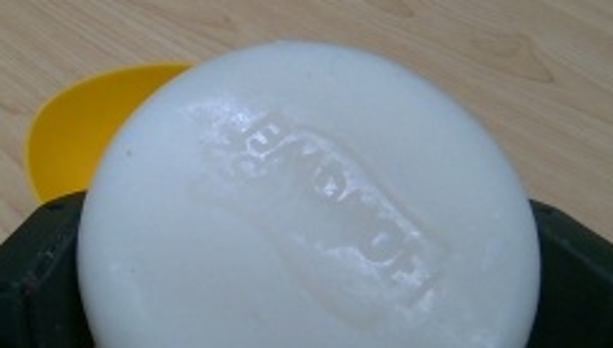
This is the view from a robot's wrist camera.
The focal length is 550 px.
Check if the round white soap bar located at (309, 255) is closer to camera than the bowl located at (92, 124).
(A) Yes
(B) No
A
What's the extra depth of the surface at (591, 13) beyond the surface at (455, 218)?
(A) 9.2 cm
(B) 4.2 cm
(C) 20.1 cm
C
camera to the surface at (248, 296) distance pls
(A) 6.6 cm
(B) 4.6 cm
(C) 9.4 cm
A
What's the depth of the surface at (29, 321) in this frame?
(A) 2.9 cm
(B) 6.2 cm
B
